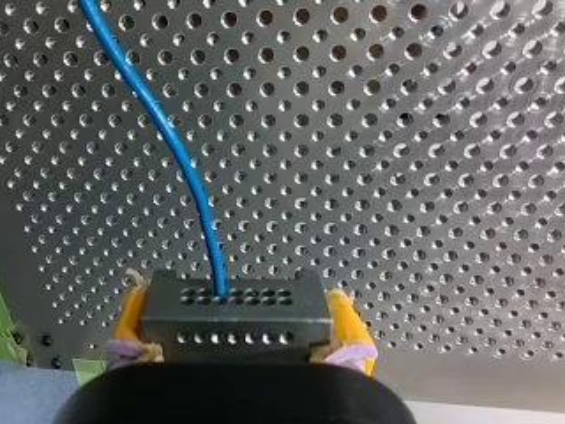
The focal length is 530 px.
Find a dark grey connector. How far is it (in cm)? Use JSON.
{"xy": [233, 324], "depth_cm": 11.3}
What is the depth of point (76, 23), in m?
0.313
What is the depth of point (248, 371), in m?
0.083
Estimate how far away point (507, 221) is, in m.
0.344
